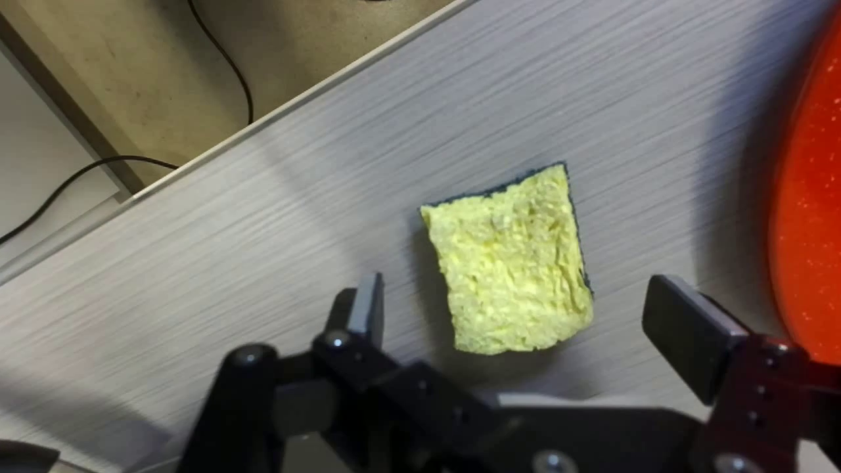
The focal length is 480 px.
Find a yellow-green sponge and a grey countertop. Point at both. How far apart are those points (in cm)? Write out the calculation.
Yellow-green sponge: pixel (509, 262), depth ~ 17.4 cm
Grey countertop: pixel (283, 217), depth ~ 18.3 cm
Offset in the image plane ~ 8.6 cm
Depth offset = 18.3 - 17.4 = 0.9 cm
Total distance = sqrt(offset in the image plane**2 + depth offset**2) = sqrt(8.6**2 + 0.9**2) = 8.6 cm
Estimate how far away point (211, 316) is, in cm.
20.4
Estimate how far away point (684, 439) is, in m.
0.086
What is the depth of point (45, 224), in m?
0.921
